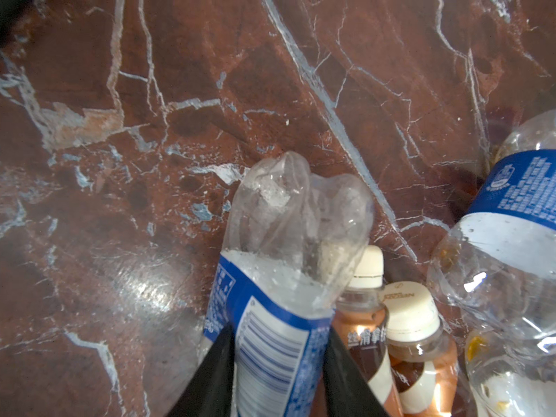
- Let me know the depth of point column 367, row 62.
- 137 millimeters
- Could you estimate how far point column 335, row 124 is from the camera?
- 136 millimeters
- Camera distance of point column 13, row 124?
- 103 millimeters
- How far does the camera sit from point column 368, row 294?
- 112 millimeters
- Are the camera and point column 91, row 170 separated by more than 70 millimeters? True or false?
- true
